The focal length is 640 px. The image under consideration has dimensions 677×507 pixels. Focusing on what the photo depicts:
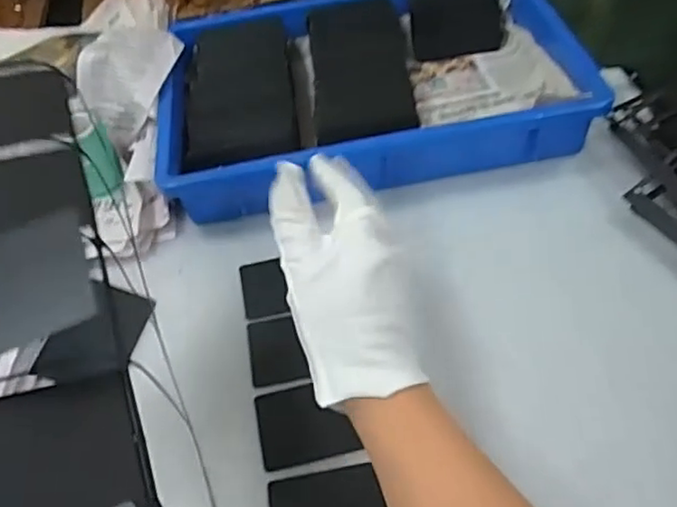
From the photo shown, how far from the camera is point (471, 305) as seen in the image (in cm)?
46.1

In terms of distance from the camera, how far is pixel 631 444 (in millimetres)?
386

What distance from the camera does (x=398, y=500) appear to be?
32.4cm

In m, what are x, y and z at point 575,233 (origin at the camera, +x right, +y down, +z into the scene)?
(0.177, -0.015, 0.483)

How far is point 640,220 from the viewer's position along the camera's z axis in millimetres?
474

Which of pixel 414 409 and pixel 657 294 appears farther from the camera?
pixel 657 294

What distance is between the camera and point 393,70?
0.569 m

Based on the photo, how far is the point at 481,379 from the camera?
42.7cm

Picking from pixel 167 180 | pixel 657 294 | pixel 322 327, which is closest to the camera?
pixel 322 327

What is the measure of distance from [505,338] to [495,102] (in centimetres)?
24.6

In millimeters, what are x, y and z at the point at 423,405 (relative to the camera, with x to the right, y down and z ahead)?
(44, 79, 337)

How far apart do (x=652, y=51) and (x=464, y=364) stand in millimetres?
418

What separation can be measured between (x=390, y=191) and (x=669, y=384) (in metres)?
0.244

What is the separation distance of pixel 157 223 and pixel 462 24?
14.28 inches

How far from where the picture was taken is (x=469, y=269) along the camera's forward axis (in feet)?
1.575

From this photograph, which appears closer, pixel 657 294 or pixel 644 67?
pixel 657 294

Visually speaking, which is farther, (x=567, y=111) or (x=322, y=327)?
(x=567, y=111)

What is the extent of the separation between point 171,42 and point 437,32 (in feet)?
0.870

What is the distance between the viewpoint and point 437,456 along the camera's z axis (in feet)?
1.065

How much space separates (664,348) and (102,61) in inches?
19.47

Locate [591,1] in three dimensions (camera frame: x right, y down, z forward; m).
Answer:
(0.290, -0.290, 0.730)

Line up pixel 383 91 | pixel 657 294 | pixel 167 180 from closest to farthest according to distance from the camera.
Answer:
1. pixel 657 294
2. pixel 167 180
3. pixel 383 91

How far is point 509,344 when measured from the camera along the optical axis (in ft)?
1.439
